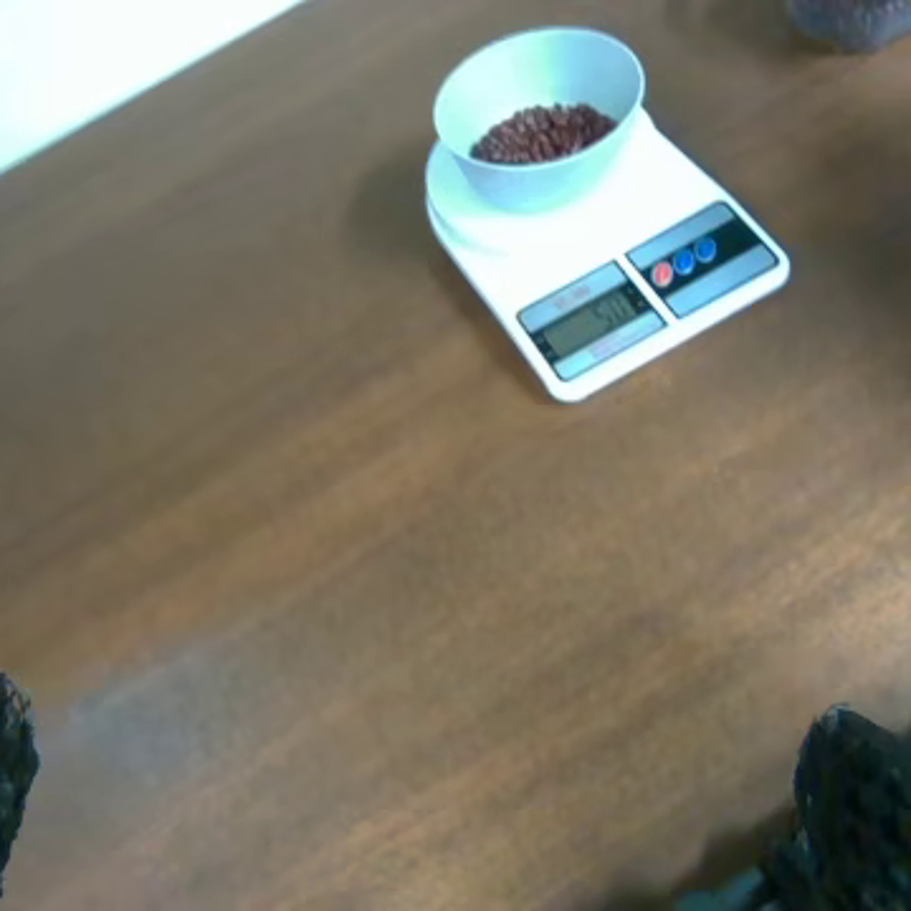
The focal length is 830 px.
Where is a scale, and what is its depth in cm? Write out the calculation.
Location: (606, 277)
Edges: (486, 305), (686, 159)
Apparent span = sqrt((686 - 486)^2 + (305 - 159)^2) = 248 px
True span ≈ 15.5 cm
Depth = focal length * true span / apparent span = 830 * 15.5 / 248 = 51.9 cm
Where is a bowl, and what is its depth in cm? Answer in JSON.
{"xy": [547, 67], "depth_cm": 50.5}
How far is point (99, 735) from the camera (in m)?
0.426
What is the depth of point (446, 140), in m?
0.470
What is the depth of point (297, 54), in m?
0.697
